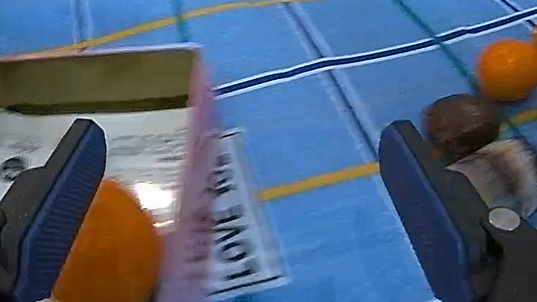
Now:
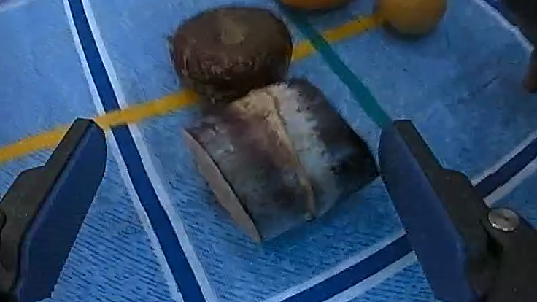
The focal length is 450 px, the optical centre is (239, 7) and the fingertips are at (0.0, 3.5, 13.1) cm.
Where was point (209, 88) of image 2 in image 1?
[455, 144]
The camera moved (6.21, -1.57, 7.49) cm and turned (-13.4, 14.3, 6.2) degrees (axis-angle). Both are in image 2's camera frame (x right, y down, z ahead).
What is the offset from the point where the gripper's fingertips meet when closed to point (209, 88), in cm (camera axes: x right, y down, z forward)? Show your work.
Same point in image 1: (455, 144)
Lens distortion: too large to triangulate
Estimated depth ≈ 13.3 cm
Right of the camera = (x - centre x) · depth / focal length = (209 - 239) · 13.3 / 450 = -0.9 cm
Down from the camera = (y - centre y) · depth / focal length = (88 - 7) · 13.3 / 450 = 2.4 cm
From the fingertips = (right, down, depth) - fingertips = (-0.9, 2.4, 13.3) - (0.0, 3.5, 13.1) = (-0.9, -1.1, 0.2) cm
Between the fingers? maybe
